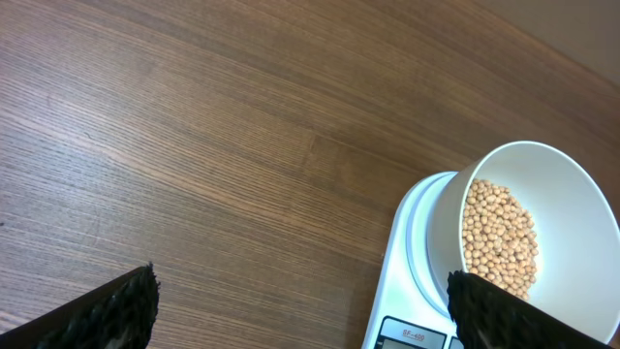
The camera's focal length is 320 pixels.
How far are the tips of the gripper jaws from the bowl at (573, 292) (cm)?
30.1cm
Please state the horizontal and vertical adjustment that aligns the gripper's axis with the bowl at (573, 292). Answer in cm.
right 23.2cm, down 14.1cm
